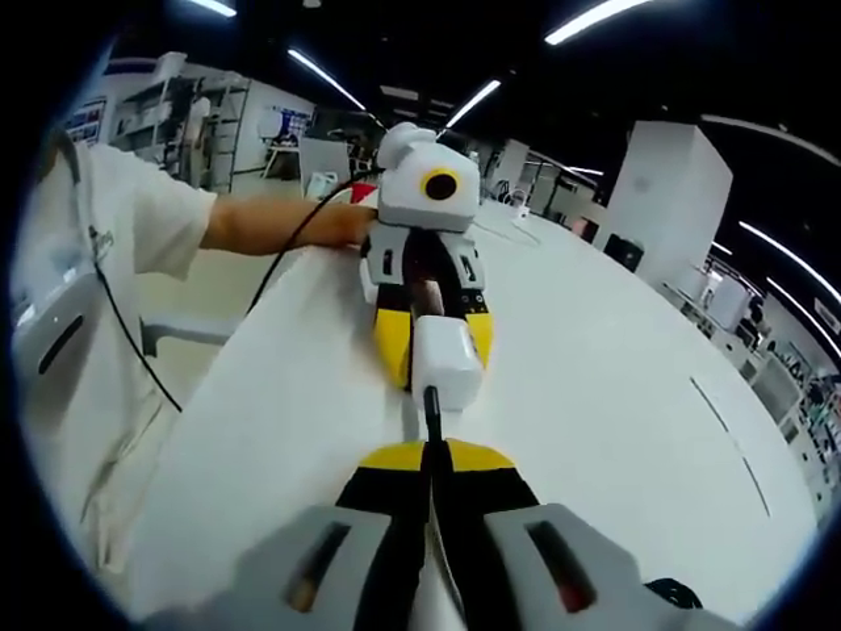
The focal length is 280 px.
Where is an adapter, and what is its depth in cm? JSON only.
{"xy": [447, 363], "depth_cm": 14.9}
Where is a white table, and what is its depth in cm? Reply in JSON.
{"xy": [618, 381], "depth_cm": 24.2}
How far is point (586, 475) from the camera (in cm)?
13.8
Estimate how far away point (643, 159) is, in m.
2.173
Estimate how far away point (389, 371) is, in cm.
17.5
